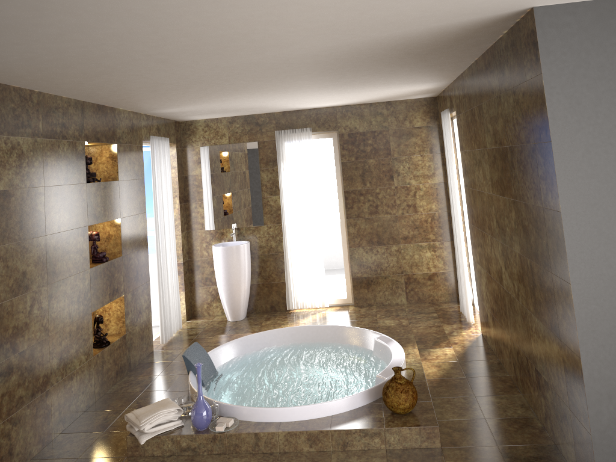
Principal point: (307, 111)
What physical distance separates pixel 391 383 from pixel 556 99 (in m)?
2.10

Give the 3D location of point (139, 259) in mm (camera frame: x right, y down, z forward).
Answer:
(-1717, 1513, 5309)

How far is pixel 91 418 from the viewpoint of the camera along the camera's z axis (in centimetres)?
397

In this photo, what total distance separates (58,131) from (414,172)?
4.11 meters

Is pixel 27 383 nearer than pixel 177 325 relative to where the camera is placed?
Yes

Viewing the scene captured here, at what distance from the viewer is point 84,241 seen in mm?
4326

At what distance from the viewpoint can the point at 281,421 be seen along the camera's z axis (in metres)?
3.40

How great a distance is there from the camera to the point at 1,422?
3.21m

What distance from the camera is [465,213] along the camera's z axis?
20.1 ft

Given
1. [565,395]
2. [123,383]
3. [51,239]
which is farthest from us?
[123,383]

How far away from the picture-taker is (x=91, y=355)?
4.26 m

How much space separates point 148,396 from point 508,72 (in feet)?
12.5

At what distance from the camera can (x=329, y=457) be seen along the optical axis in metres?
3.16

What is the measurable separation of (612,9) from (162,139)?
481 cm

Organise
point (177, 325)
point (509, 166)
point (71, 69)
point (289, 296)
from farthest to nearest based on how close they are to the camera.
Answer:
point (289, 296) → point (177, 325) → point (509, 166) → point (71, 69)

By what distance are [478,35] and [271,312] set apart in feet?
15.1

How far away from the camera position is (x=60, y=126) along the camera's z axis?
4.14m

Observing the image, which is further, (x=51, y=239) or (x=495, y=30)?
(x=51, y=239)

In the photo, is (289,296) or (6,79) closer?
(6,79)

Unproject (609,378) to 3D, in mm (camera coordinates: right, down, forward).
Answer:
(1471, 1300, 2536)

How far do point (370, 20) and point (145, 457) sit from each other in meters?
3.09

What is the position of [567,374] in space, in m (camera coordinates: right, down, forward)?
(1.38, 1.40, 2.77)

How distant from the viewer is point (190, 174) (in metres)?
6.79
